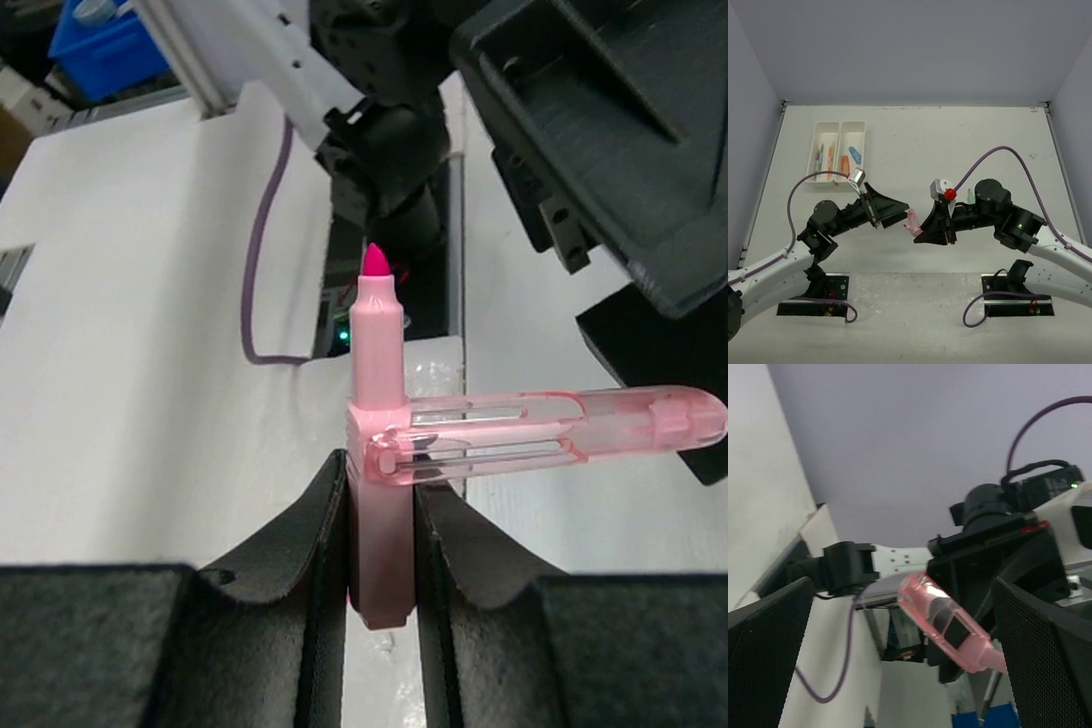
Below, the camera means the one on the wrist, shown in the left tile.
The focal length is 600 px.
The z-distance from the camera to the pink marker seen at [379, 395] is 0.11 m.
Taking pixel [614, 650] as the reference, pixel [666, 142] is farther away by 0.08 m.
Judging by eye, pixel [227, 386] is 0.51 m from the camera.
